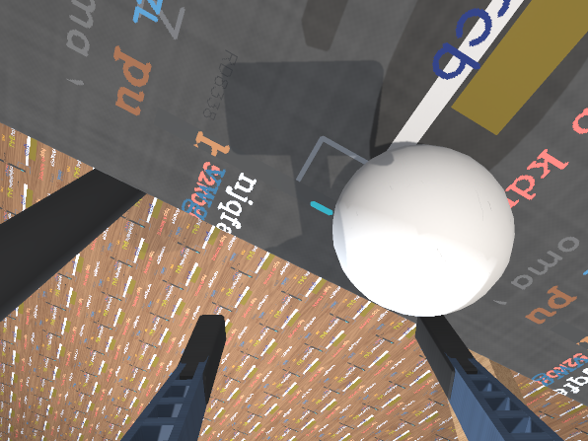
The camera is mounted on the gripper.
Prompt: Determine whether pixel (462,336) is positioned farther from the camera than the ball seen at (423,230). Write 1 for yes and 0 for no.
Response: 1

Prompt: Depth to pixel (210,426), please. Answer in cm. Leave out the unit.
Response: 190.3

Prompt: Length of the straight line joining the ball seen at (423,230) and pixel (210,426) (cm)? Leave out the unit.
Response: 221.2

Prompt: Need depth of pixel (105,387) from the camera. Answer in cm. Leave out the unit.
Response: 182.4

